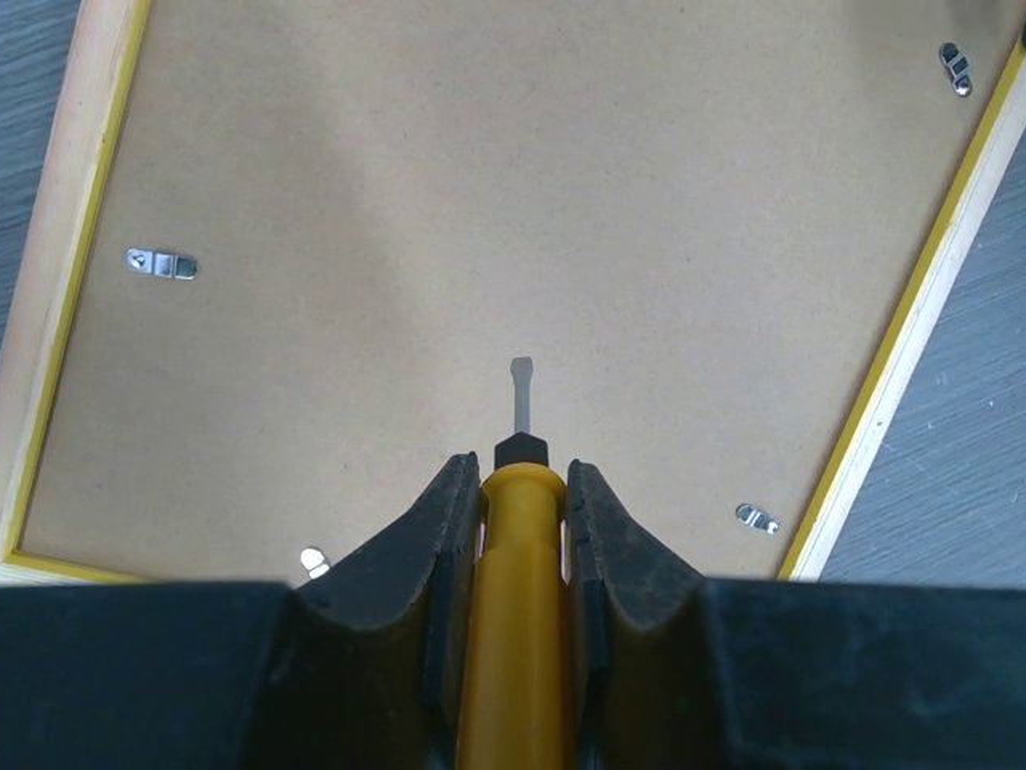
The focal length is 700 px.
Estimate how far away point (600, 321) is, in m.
0.277
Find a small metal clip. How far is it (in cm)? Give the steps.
Position in the image: (164, 265)
Edges: (127, 259), (197, 270)
Span in the image = √((197 − 127)² + (270 − 259)²) = 71 px
Physical span ≈ 2.4 cm
Distance from the camera = focal length × physical span ÷ span in the image = 700 × 2.4 ÷ 71 = 23.7 cm
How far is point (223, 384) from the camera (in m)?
0.262
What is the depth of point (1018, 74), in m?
0.282
